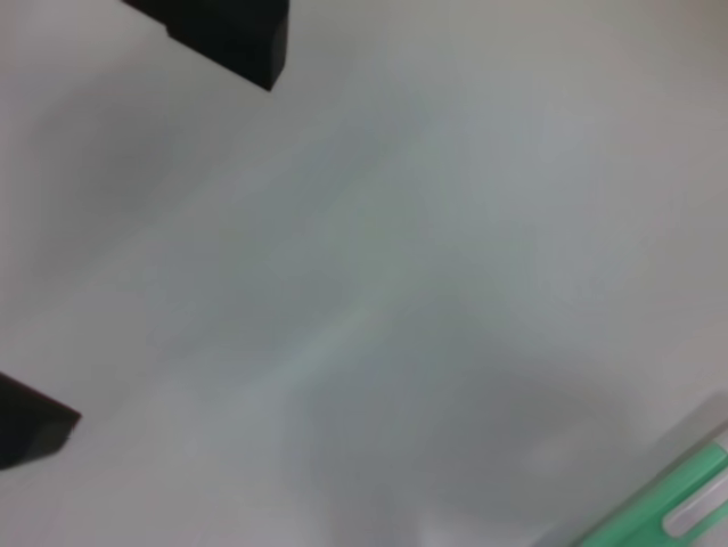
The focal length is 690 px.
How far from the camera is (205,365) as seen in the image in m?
0.205

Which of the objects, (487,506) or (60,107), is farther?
(60,107)

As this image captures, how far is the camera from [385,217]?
20.6cm

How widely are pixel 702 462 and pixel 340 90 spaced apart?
14.8 cm

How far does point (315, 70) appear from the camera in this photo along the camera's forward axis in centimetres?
21.6

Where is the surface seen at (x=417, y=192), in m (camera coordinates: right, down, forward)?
(0.016, -0.024, 0.206)

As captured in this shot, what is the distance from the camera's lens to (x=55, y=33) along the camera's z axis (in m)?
0.227

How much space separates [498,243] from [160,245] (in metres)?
0.102

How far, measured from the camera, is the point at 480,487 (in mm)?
193

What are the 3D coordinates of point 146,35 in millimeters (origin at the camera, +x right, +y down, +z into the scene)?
(-69, -76, 223)

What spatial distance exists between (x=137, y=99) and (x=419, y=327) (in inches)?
4.50

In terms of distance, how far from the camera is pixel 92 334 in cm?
21.0

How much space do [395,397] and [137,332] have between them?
0.080 meters

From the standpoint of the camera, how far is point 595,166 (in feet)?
0.664

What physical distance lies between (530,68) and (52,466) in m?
0.185

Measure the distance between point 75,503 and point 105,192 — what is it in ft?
0.305

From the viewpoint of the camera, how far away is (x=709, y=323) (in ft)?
0.634

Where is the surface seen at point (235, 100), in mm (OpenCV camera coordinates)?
(-40, -54, 217)

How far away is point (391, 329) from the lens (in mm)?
201
